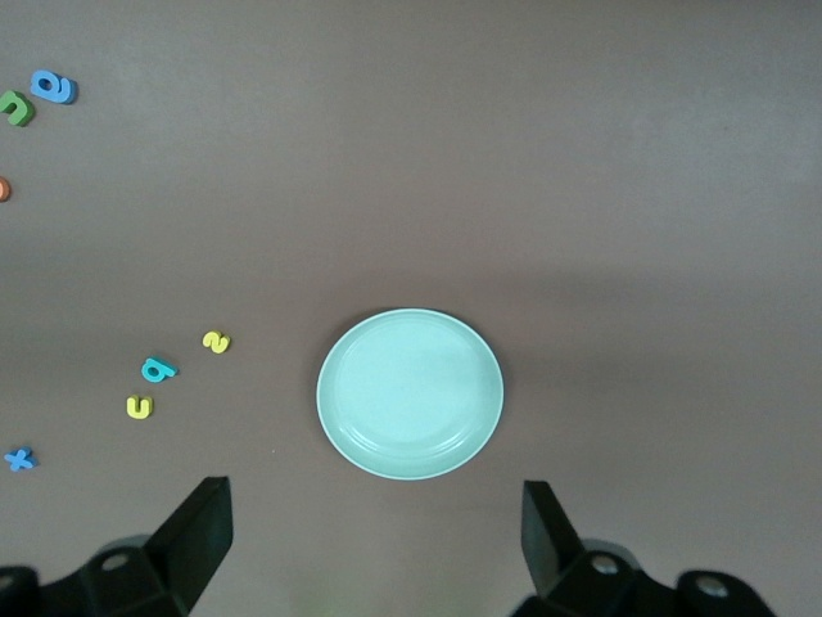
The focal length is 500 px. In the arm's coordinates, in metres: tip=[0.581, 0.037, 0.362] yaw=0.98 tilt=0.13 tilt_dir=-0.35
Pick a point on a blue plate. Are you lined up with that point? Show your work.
Blue plate: at (409, 388)
Where the gripper would land: (388, 282)
Offset right in the picture: about 0.020 m
Offset up in the picture: about -0.119 m
Picture right, in the arm's axes = (cos(yaw), sin(yaw)) = (cos(0.98), sin(0.98)) = (0.557, 0.830)
Picture up, in the arm's axes = (-sin(yaw), cos(yaw)) = (-0.830, 0.557)
Move = offset right * picture right + offset up * picture up = 0.020 * (0.557, 0.830) + (-0.119) * (-0.830, 0.557) = (0.110, -0.050) m
Target = tip + move = (0.581, 0.037) + (0.110, -0.050) = (0.691, -0.013) m
Length of the move = sqrt(0.110^2 + (-0.050)^2) = 0.121 m
Lined up (within 0.02 m)? 0.121 >= 0.02, so no
